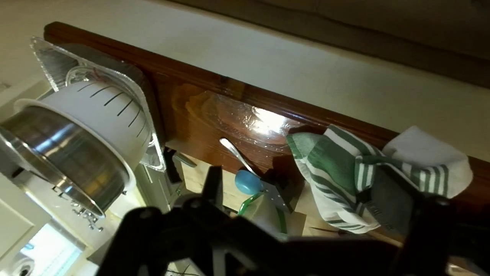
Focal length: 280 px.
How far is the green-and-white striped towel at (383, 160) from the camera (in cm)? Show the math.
True span ≈ 20.8 cm
Endpoints: (311, 190), (436, 139)
Apparent span = sqrt((436 - 311)^2 + (190 - 139)^2) = 135 px
Depth = focal length * true span / apparent span = 280 * 20.8 / 135 = 43.1 cm
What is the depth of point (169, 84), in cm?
56.6
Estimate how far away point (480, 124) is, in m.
0.625
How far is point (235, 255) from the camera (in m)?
0.086
